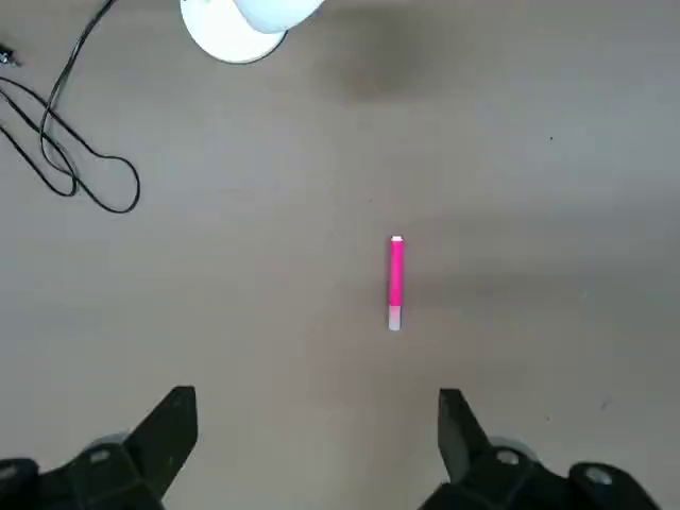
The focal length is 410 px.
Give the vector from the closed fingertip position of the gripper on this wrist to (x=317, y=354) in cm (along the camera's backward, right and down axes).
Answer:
(-44.3, -2.8, 8.5)

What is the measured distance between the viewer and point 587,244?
56.7 centimetres

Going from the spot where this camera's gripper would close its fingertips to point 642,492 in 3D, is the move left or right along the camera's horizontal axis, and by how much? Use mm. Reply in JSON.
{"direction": "right", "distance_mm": 71}

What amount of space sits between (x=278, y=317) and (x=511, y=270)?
13.14 inches

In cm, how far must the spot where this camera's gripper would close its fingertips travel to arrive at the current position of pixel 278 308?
44.0

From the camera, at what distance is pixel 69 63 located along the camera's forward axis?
537 mm

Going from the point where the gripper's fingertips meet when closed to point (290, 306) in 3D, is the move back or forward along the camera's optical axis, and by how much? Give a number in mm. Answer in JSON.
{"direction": "forward", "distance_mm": 432}

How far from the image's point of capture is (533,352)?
593 mm

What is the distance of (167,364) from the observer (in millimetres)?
605

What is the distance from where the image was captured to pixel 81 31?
53.1 cm

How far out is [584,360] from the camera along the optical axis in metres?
0.595

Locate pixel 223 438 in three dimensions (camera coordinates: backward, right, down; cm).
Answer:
(-62.4, -18.0, 27.0)

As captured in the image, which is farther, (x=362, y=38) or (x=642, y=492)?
(x=362, y=38)

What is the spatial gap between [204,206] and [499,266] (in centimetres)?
41.7

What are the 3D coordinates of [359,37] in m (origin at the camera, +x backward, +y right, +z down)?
(-0.527, 0.023, -0.287)

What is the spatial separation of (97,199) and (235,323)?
25.7 centimetres

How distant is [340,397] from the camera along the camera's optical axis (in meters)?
0.610

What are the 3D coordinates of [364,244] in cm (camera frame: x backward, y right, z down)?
(-57.1, 3.2, -2.2)

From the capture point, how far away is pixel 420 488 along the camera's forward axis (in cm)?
63.3

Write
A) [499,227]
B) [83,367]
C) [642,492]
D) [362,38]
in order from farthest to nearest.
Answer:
[83,367]
[499,227]
[362,38]
[642,492]

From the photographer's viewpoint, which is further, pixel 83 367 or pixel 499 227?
pixel 83 367

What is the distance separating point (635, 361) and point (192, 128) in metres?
0.708

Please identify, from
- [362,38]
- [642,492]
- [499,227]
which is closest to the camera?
[642,492]

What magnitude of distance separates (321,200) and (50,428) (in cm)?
54.2

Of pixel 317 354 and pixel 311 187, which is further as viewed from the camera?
pixel 317 354

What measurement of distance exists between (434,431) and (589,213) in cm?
38.3

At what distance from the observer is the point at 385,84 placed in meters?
0.536
